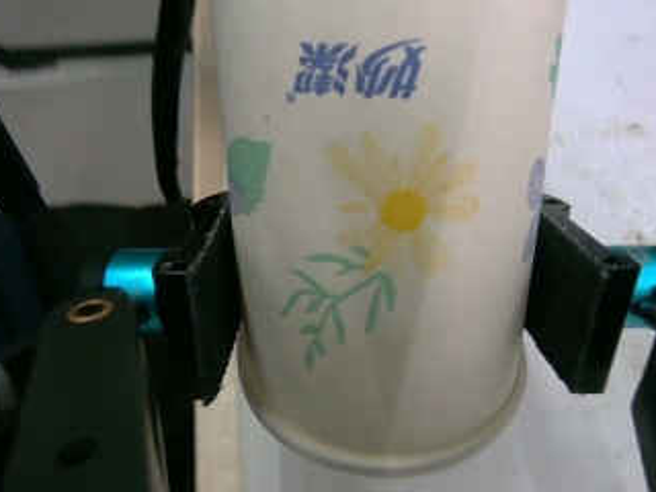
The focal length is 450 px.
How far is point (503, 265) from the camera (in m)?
0.080
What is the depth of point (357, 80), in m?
0.064
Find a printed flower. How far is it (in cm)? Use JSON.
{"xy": [408, 189], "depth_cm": 6.9}
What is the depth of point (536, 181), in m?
0.079
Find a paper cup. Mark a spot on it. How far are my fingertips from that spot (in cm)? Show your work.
Where the fingertips would meet: pixel (375, 271), depth ≈ 11.2 cm
Paper cup: pixel (386, 95), depth ≈ 6.5 cm
Ahead = object depth − fingertip depth = 6.5 − 11.2 = -4.7 cm
Right of the fingertips ≈ -0.2 cm
Down from the fingertips ≈ -2.8 cm
Straight-line distance = √(ahead² + right² + down²) = √((-4.7)² + (-0.2)² + (-2.8)²) = 5.5 cm
